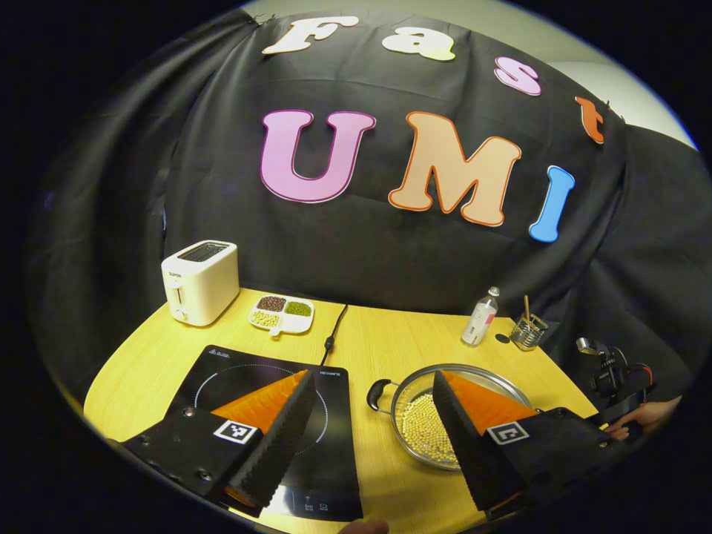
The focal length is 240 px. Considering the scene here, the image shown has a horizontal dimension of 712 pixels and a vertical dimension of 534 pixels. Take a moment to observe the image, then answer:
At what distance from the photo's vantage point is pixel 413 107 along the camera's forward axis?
0.48m

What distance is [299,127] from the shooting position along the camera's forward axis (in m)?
0.53

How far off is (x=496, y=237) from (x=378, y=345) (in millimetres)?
483

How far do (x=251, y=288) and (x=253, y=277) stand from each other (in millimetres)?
47

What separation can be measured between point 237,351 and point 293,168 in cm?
51.6

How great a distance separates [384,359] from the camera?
480 mm

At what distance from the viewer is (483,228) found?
0.60 meters

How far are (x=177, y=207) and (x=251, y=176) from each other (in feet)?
0.97

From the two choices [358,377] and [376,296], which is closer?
[358,377]

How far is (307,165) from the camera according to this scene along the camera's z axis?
1.873 feet

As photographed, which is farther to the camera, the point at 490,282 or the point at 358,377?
the point at 490,282

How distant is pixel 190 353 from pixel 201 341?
4.8cm

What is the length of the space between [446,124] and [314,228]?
19.08 inches

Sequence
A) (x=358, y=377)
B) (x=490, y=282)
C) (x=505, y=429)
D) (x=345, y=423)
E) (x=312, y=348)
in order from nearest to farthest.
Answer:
(x=505, y=429)
(x=345, y=423)
(x=358, y=377)
(x=312, y=348)
(x=490, y=282)

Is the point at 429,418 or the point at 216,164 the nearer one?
the point at 429,418

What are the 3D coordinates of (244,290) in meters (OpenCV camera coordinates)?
(-0.344, 0.079, 0.669)

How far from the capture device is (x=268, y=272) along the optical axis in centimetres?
69.2

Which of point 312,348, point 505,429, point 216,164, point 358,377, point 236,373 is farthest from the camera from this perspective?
point 216,164

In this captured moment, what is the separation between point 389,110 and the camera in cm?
48.9

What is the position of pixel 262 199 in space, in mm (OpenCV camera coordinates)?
(-267, -216, 609)

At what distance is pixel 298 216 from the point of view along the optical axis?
2.052 ft

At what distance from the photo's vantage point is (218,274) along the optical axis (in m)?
0.49

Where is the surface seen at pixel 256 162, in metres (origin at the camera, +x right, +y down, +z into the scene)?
(-0.284, -0.330, 0.567)
